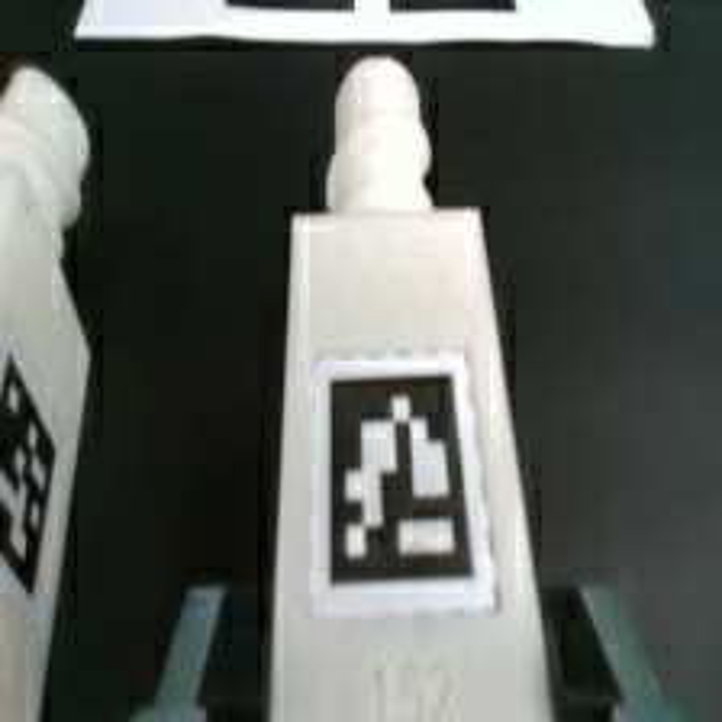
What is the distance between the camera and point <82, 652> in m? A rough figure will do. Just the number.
0.11

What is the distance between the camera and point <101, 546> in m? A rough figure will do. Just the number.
0.12

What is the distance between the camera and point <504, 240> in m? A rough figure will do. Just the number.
0.15

